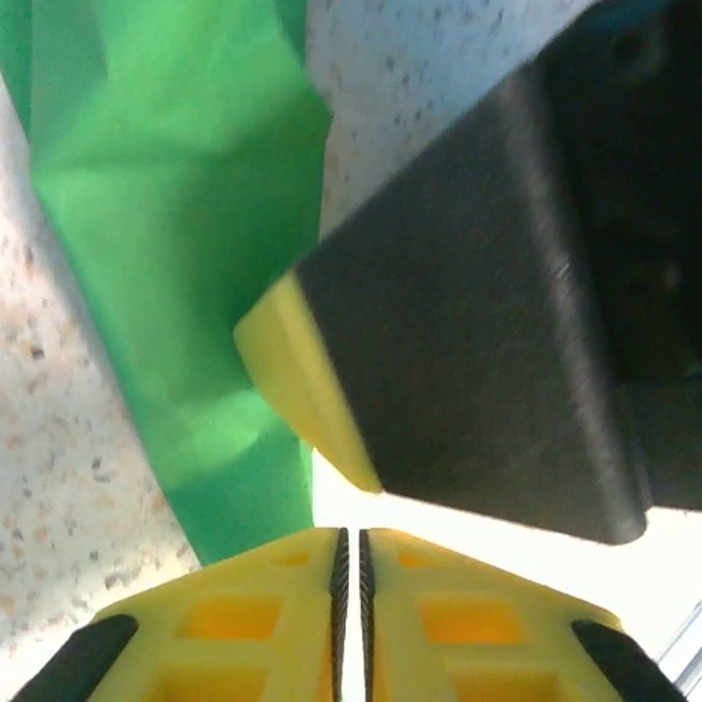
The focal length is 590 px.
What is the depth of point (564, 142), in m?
0.061
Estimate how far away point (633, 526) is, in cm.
7.2
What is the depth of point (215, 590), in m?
0.069
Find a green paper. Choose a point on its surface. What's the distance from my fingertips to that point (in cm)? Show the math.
Where the fingertips would meet: at (353, 555), depth ~ 9.3 cm
Green paper: at (173, 116), depth ~ 9.7 cm
Forward = object depth - fingertip depth = 9.7 - 9.3 = 0.4 cm
Right of the fingertips ~ -3.0 cm
Down from the fingertips ~ -7.2 cm
Straight-line distance = sqrt(forward**2 + right**2 + down**2) = sqrt(0.4**2 + (-3.0)**2 + (-7.2)**2) = 7.8 cm
